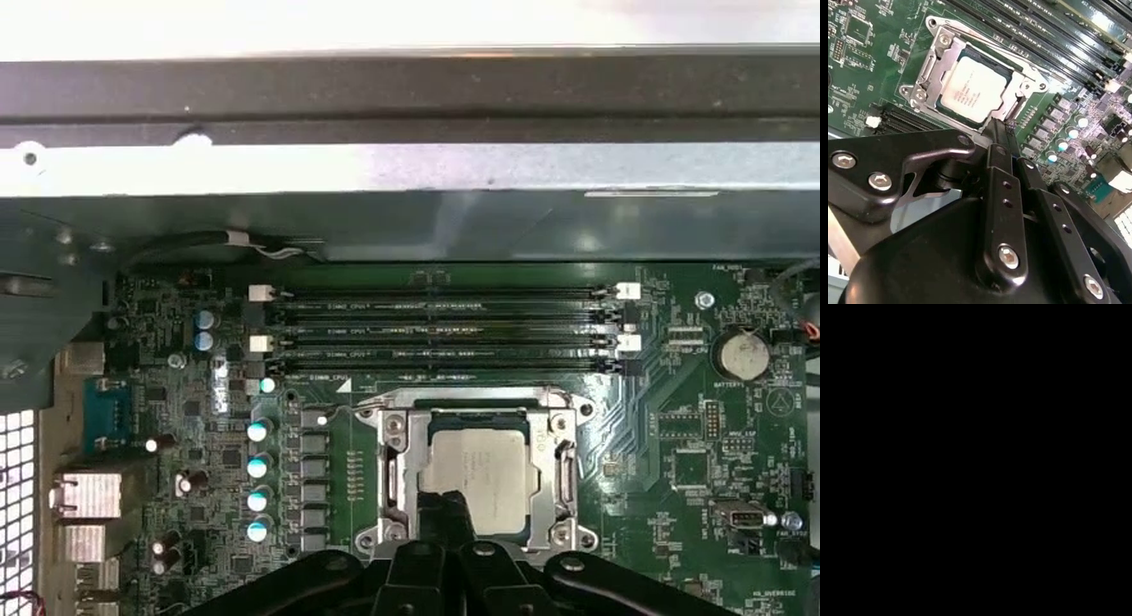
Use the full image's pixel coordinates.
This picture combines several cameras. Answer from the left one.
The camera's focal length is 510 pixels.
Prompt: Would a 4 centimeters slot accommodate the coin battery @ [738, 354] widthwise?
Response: yep

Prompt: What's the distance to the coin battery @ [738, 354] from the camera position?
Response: It's about 21.1 centimeters away.

